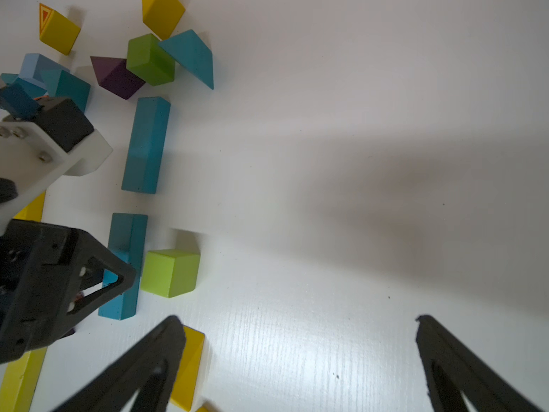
What's the fingertip-to-target distance if the target is the green cube located at <171, 266>, in m? -> It measures 0.132 meters.
